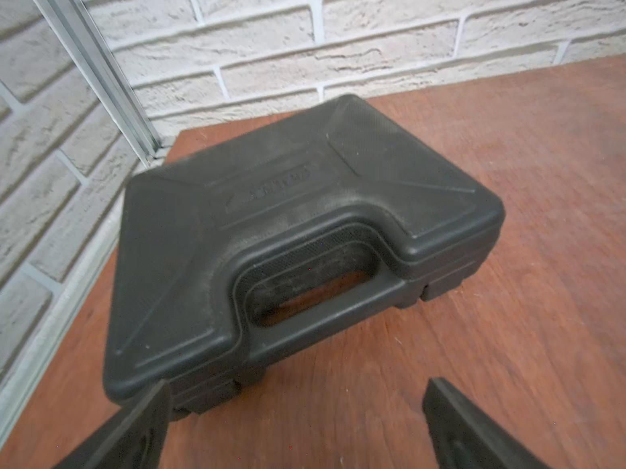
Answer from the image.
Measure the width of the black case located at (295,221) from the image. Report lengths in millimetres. 230 mm
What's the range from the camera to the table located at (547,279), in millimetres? 189 mm
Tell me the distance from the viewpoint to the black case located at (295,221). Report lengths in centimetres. 17 cm
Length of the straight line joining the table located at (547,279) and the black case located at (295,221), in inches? 7 in
